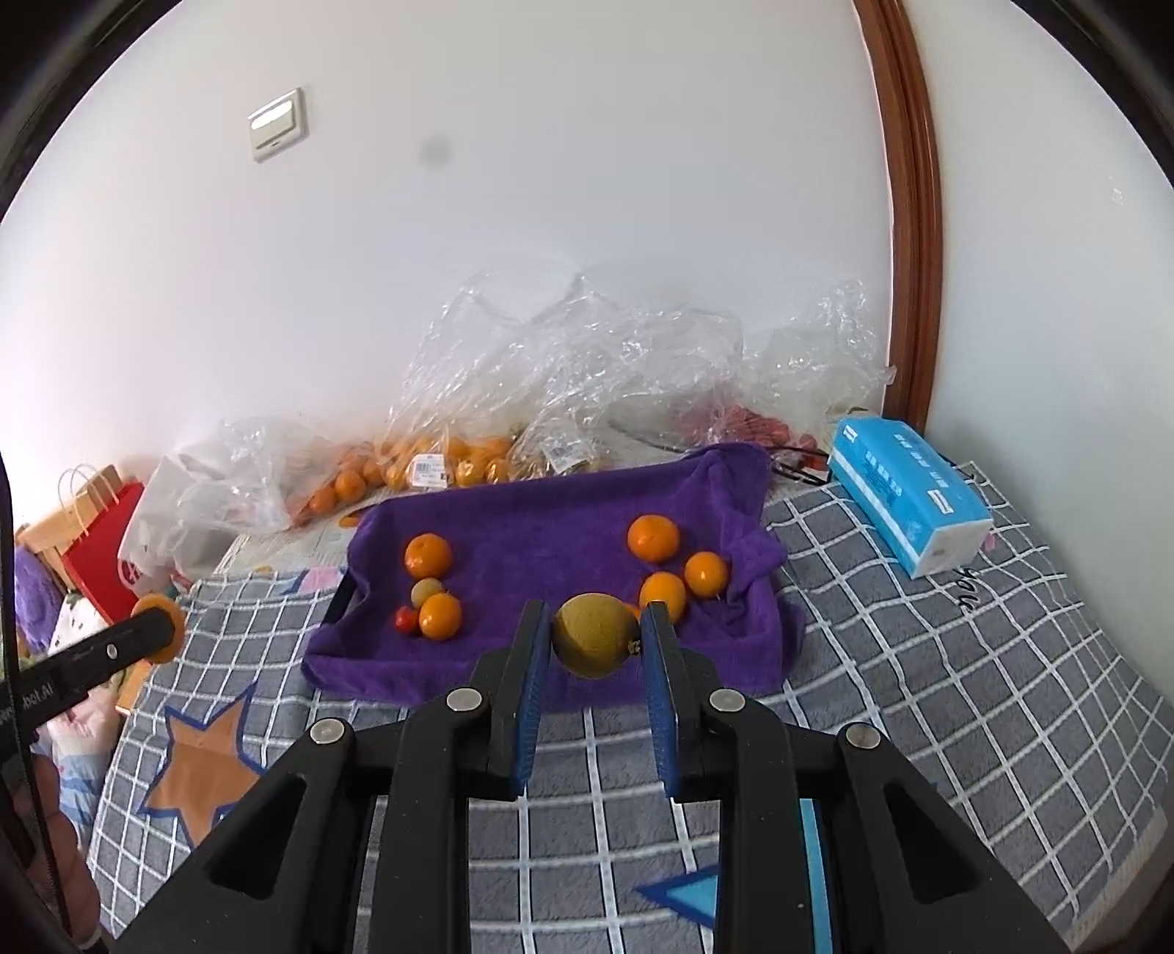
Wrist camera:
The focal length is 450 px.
Tell me the width of the large orange seen at [654, 538] in the real world. Measure in millimetres.
41
Give me the width of the yellow-green round fruit seen at [593, 630], please. Measure in millimetres.
23
In terms of depth, which comes first from the camera: the yellow-green round fruit seen at [593, 630] or the large orange seen at [654, 538]?
yellow-green round fruit
